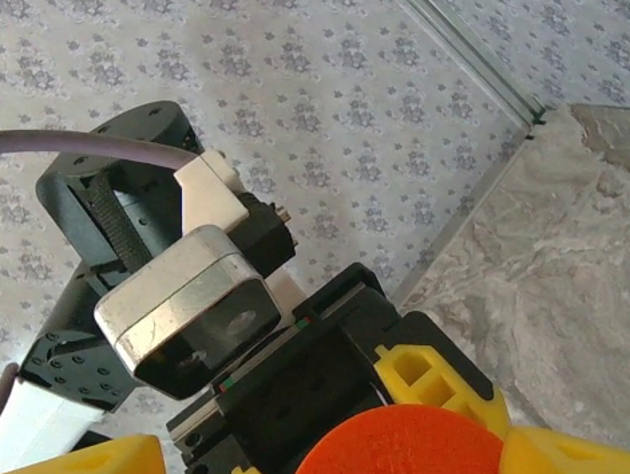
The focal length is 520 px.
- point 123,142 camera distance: 17.9 cm.
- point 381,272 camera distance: 90.3 cm.
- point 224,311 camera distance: 13.8 cm.
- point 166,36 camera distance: 72.2 cm.
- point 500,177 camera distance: 82.1 cm.
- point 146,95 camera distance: 73.5 cm.
